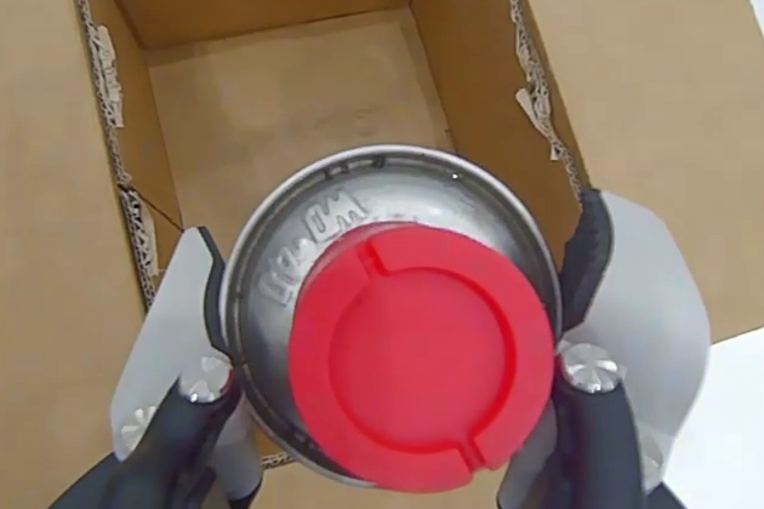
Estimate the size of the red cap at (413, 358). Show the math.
True size ≈ 3.3 cm
Opposite edges: (291, 335), (550, 384)
Apparent size = √((550 − 291)² + (384 − 335)²) = 264 px
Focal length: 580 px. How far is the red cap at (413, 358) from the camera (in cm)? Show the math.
Depth = focal length × true size ÷ apparent size = 580 × 3.3 ÷ 264 = 7.2 cm
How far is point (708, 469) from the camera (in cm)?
46.1
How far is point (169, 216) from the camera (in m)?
0.38
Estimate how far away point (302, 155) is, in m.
0.45
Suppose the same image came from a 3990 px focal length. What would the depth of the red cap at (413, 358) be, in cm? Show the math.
Depth = focal length × true size ÷ apparent size = 3990 × 3.3 ÷ 264 = 49.9 cm
